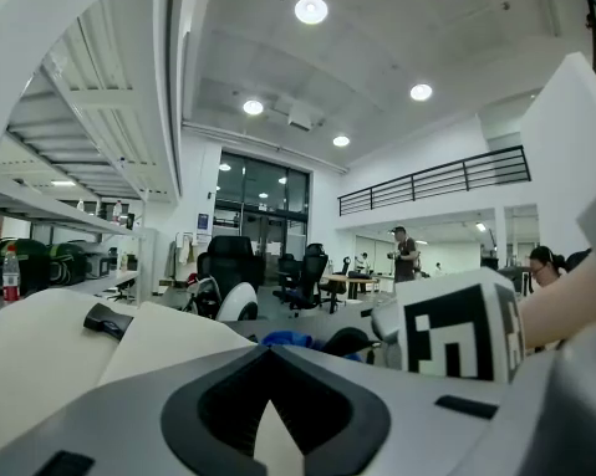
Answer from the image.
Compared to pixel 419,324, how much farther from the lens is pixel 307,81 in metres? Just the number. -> 4.24
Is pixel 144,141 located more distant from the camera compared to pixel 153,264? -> no
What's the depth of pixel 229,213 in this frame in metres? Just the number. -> 5.51
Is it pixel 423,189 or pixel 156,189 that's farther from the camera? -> pixel 423,189
